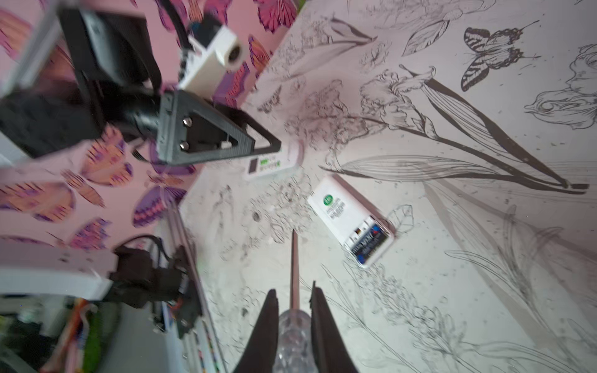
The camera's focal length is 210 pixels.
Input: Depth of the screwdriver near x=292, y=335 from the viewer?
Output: approximately 6.7 centimeters
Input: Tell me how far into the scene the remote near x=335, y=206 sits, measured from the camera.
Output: approximately 29.4 centimeters
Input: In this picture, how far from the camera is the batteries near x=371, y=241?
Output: approximately 25.1 centimeters
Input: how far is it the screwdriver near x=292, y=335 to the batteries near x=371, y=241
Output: approximately 20.7 centimeters
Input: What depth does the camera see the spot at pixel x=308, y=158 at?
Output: approximately 38.4 centimeters
